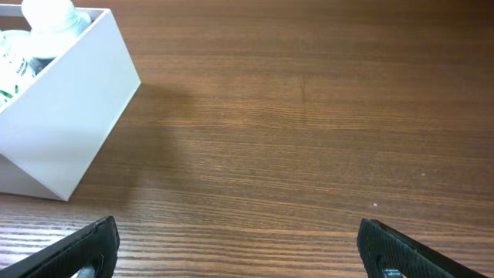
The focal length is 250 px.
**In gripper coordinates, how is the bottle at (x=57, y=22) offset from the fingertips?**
left 0.177 meters; up 0.074 meters; forward 0.184 meters

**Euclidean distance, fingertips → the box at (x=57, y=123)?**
about 0.213 meters

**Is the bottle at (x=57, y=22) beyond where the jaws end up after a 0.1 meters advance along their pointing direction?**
yes

